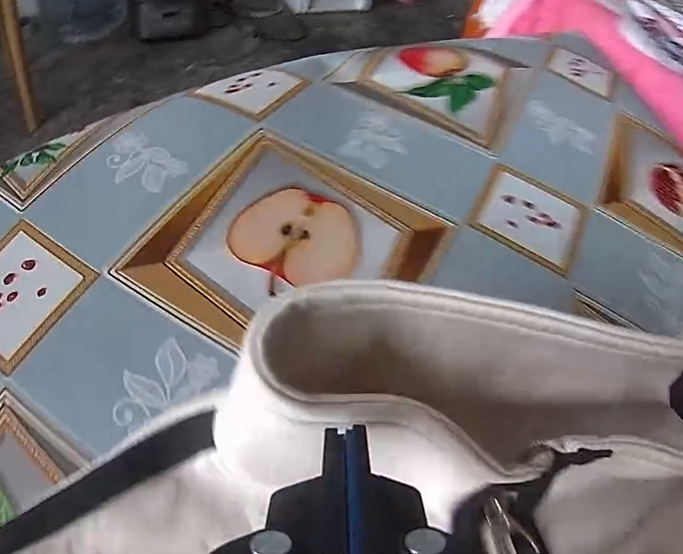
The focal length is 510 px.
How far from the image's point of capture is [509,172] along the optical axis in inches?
12.42

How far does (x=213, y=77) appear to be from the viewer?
1.164m

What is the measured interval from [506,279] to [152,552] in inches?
8.55

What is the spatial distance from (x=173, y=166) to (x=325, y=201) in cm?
9.0

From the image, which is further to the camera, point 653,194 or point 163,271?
point 653,194

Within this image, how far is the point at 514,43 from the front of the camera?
1.352ft

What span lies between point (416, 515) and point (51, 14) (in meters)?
1.557

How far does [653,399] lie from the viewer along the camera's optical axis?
172 millimetres

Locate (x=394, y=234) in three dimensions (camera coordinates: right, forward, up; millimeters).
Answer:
(28, 272, 23)

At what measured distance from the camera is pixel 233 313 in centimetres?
22.8

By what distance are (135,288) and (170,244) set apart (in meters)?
0.031

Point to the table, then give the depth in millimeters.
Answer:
(138, 180), 267 millimeters

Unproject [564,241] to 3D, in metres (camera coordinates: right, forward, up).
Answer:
(0.136, 0.288, 0.024)

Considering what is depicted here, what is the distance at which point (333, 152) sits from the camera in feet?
0.999

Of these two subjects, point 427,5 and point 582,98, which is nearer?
point 582,98

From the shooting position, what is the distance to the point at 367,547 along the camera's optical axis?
7.8cm

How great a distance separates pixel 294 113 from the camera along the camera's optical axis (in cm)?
32.2

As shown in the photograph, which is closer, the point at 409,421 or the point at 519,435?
the point at 409,421

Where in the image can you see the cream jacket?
[417, 362]
